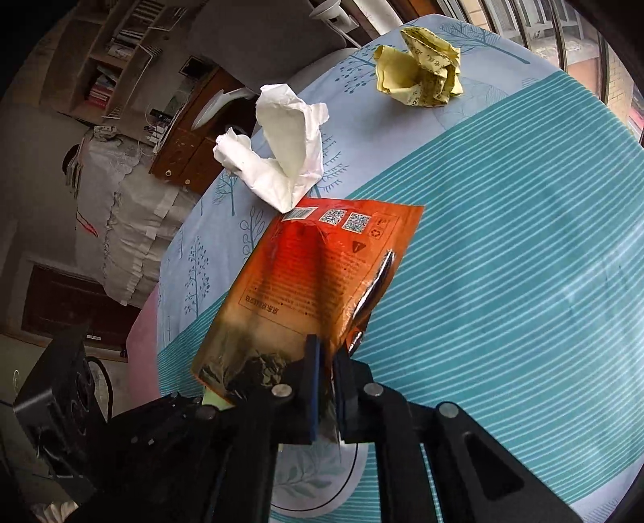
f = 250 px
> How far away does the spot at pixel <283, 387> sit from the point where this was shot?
~7.8 cm
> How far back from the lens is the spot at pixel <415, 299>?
~11.7 cm
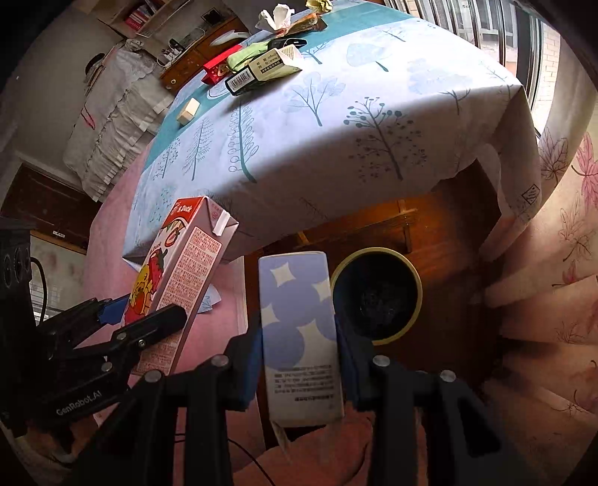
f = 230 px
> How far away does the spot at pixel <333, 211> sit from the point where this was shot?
~30.6 cm
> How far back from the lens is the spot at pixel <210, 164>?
~25.7 cm
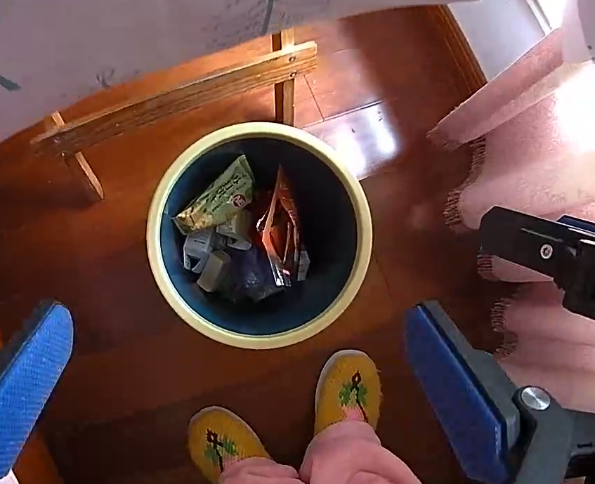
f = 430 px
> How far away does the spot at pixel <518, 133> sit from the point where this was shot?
~56.0 cm
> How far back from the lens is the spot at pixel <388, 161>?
~74.8 cm
